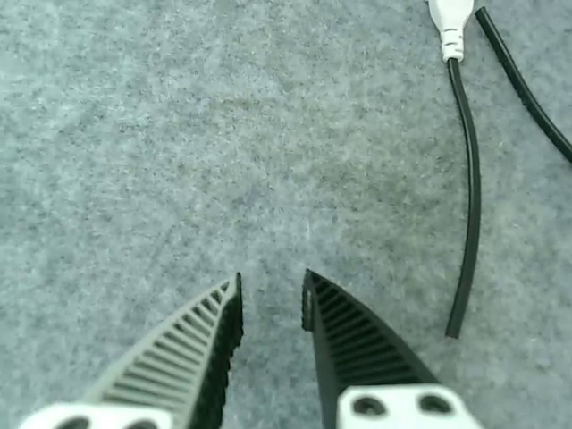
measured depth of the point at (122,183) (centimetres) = 16
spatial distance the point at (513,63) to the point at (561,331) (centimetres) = 12
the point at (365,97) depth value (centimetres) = 18
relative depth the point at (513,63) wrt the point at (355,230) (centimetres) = 3
